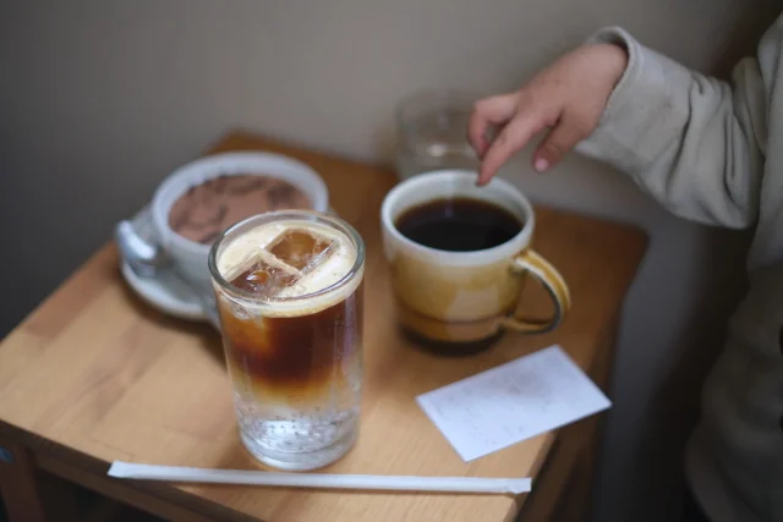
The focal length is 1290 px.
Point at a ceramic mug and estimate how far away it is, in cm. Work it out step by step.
Pixel: (466, 278)
Edge pixels: (393, 190), (523, 331)
Apparent size = √((523 - 393)² + (331 - 190)²) = 192 px
Actual size ≈ 10.3 cm
Distance from the camera = focal length · actual size / apparent size = 1290 · 10.3 / 192 = 69.2 cm
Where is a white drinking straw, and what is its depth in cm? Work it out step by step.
Pixel: (322, 479)
Edge pixels: (109, 472), (527, 487)
Apparent size = √((527 - 109)² + (487 - 472)²) = 418 px
Actual size ≈ 20.7 cm
Distance from the camera = focal length · actual size / apparent size = 1290 · 20.7 / 418 = 63.9 cm
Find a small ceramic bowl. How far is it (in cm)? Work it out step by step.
Pixel: (214, 169)
Edge pixels: (157, 235), (300, 161)
Apparent size = √((300 - 157)² + (235 - 161)²) = 161 px
Actual size ≈ 9.9 cm
Distance from the camera = focal length · actual size / apparent size = 1290 · 9.9 / 161 = 79.3 cm
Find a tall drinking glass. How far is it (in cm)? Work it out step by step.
Pixel: (293, 333)
Edge pixels: (283, 213), (302, 467)
Apparent size = √((302 - 283)² + (467 - 213)²) = 255 px
Actual size ≈ 12.3 cm
Distance from the camera = focal length · actual size / apparent size = 1290 · 12.3 / 255 = 62.2 cm
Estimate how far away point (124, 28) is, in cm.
90.2
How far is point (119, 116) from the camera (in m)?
0.958
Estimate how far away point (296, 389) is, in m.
0.625
